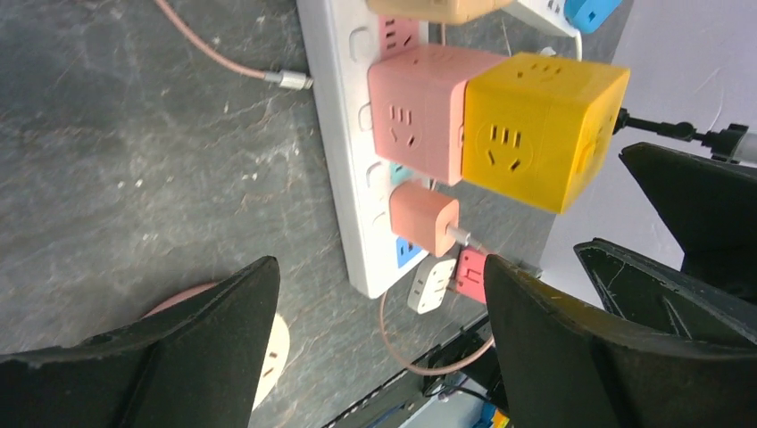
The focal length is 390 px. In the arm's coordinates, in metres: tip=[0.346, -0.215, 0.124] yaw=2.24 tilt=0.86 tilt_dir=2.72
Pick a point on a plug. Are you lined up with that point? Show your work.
Plug: at (435, 271)
Spot straight below the gripper: (233, 178)
Offset right in the picture ~ 0.191 m
Offset up in the picture ~ -0.169 m
Picture right, in the arm's axes = (cos(yaw), sin(yaw)) = (cos(2.24), sin(2.24)) = (-0.620, 0.784)
Picture up, in the arm's axes = (-sin(yaw), cos(yaw)) = (-0.784, -0.620)
Move = offset right * picture right + offset up * picture up = 0.191 * (-0.620, 0.784) + (-0.169) * (-0.784, -0.620) = (0.014, 0.255) m
Goal = tip + move = (0.346, -0.215) + (0.014, 0.255) = (0.360, 0.040) m
Length of the move = sqrt(0.014**2 + 0.255**2) = 0.255 m
Lined up (within 0.02 m)? 0.255 >= 0.02, so no
